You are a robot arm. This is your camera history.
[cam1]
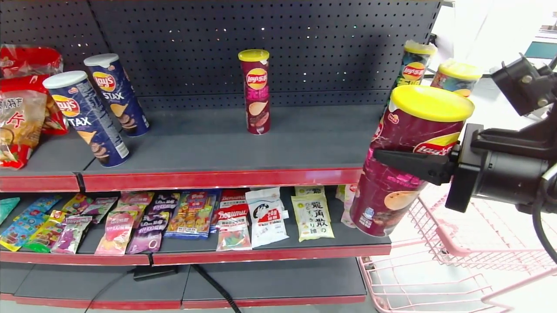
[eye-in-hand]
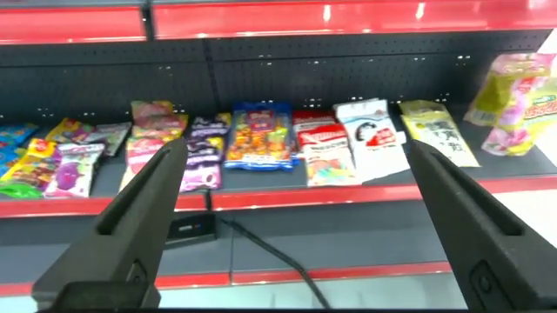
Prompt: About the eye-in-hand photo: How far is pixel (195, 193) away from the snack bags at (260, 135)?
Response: 21.1 centimetres

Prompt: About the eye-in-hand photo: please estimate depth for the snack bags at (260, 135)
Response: 71.0 centimetres

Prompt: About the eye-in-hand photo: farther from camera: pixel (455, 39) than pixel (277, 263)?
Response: no

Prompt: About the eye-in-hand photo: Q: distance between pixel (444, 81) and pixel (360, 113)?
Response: 27.8 centimetres

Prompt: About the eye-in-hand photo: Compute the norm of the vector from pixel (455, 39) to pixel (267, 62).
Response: 47.2 centimetres

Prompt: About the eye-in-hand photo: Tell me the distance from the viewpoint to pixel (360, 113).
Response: 74.2 centimetres

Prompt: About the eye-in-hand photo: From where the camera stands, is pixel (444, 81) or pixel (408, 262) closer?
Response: pixel (444, 81)

